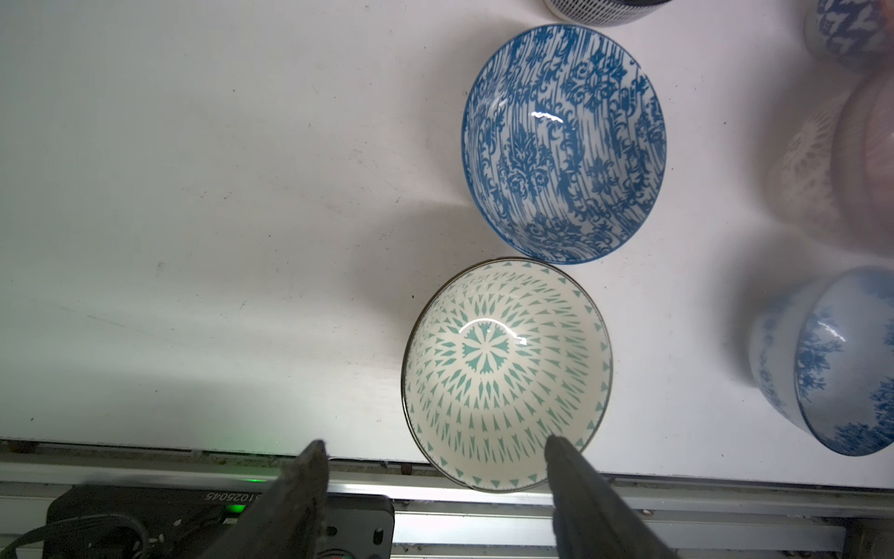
For the green lattice bowl at x=507, y=357, what's the left/right correction for the gripper?
[A] 5 cm to the right [B] 5 cm to the left
Answer:
[A] 5 cm to the right
Tell me the sideways distance I'd have to cover to line up with the blue-white floral bowl at x=563, y=121.
[A] 8 cm to the right [B] 8 cm to the left
Answer:
[A] 8 cm to the right
What's the approach distance from the fingertips to the blue-white floral bowl at x=563, y=121?
[A] 9 cm [B] 17 cm
Answer:
[B] 17 cm
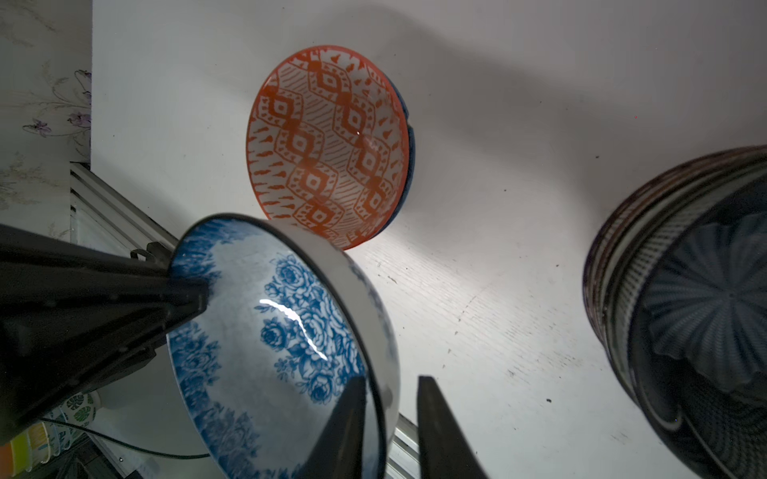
For the blue-white floral bowl at x=291, y=330, what's the left/right correction for the gripper?
[A] 5 cm to the right [B] 5 cm to the left
Answer:
[B] 5 cm to the left
Tell me the sideways distance I'd have to cover to line up with the orange geometric bowl at x=328, y=148.
[A] 5 cm to the left [B] 5 cm to the right
Answer:
[A] 5 cm to the left
What's the approach distance from the fingertips to the orange geometric bowl at x=328, y=148?
[A] 8 cm [B] 4 cm [C] 16 cm
Answer:
[C] 16 cm
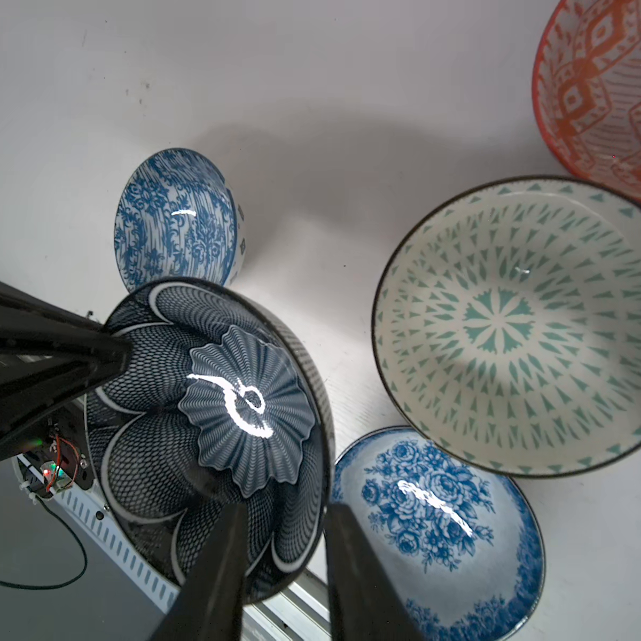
For the top bowl at x=541, y=305, what's the left/right correction for the gripper?
[A] 13 cm to the left [B] 13 cm to the right
Answer:
[B] 13 cm to the right
Tell me the sideways distance I'd have to cover to line up with the blue rose bowl at x=178, y=234.
[A] 9 cm to the right [B] 9 cm to the left
Answer:
[B] 9 cm to the left
What's the approach distance from the fingertips to the blue rose bowl at x=178, y=234?
[A] 49 cm [B] 25 cm [C] 189 cm [D] 96 cm
Answer:
[B] 25 cm
